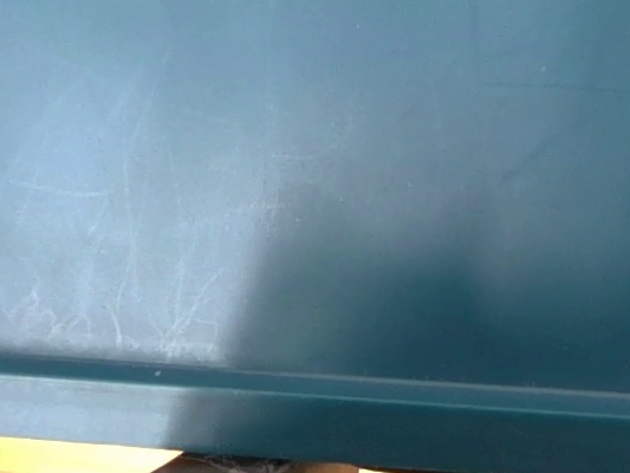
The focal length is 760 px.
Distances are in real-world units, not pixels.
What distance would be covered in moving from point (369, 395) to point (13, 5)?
5.9 centimetres

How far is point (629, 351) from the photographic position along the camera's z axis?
0.079 m

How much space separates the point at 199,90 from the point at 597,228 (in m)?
0.047

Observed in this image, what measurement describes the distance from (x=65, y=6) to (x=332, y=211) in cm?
3.7

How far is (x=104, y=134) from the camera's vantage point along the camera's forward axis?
94mm

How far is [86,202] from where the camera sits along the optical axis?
96 millimetres

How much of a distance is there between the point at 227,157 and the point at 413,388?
34mm

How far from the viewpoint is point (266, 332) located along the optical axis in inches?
3.63

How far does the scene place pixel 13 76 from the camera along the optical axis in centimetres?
9.6

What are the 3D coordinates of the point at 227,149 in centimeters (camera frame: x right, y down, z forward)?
(-0.9, -1.0, 9.0)

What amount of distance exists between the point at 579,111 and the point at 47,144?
61 millimetres

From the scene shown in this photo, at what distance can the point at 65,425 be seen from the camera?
9.7 centimetres

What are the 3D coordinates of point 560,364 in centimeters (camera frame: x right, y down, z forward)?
(2.8, 1.4, 8.2)

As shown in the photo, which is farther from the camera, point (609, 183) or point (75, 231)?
point (75, 231)

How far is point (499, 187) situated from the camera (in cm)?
8.1

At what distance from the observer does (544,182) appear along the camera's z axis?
0.079 metres

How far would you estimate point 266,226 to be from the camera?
0.296 feet

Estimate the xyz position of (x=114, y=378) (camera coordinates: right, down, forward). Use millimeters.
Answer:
(-23, 17, 96)

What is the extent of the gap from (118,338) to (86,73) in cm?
3.1
